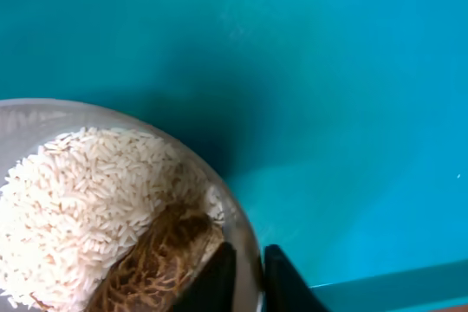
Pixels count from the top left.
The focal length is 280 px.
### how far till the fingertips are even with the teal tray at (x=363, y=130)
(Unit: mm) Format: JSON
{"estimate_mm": 54}

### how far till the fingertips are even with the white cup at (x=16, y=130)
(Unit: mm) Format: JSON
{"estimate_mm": 23}

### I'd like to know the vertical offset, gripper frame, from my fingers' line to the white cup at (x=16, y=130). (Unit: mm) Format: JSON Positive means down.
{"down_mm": -37}

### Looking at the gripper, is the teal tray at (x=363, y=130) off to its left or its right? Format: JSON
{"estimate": "right"}

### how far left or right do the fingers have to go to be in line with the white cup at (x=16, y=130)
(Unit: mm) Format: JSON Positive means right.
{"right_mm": -84}

